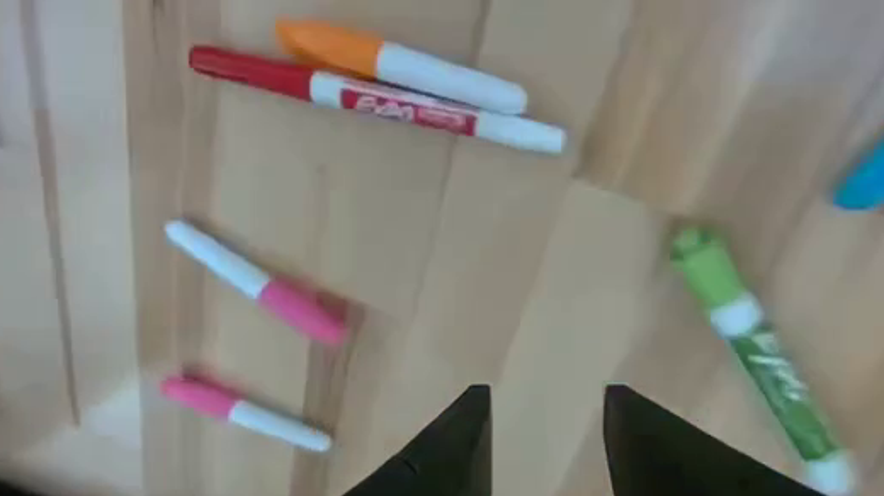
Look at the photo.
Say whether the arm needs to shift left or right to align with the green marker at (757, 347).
right
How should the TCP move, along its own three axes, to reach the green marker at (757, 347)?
right by 8.2 cm; down by 2.5 cm; forward by 8.1 cm
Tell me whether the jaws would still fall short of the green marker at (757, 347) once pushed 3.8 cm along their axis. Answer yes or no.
yes
